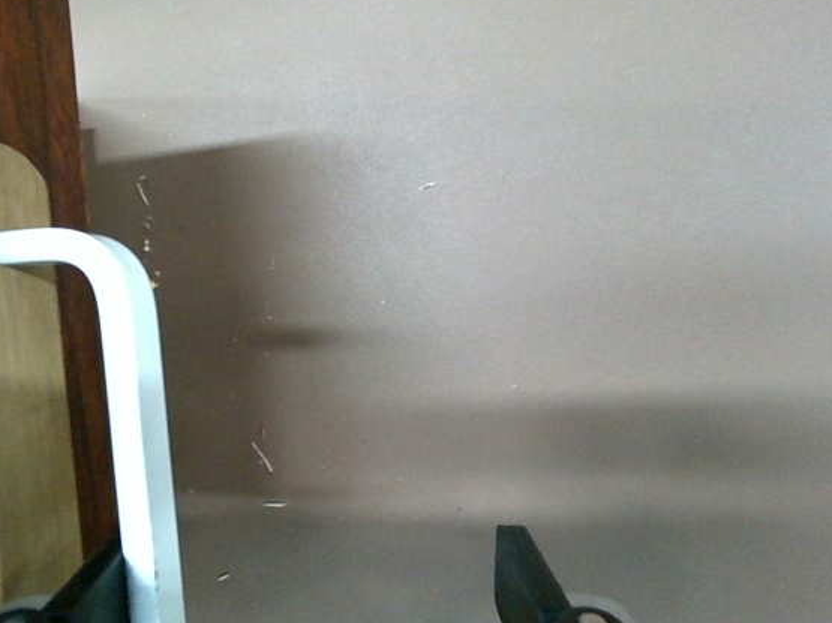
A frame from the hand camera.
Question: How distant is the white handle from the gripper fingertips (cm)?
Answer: 9.1 cm

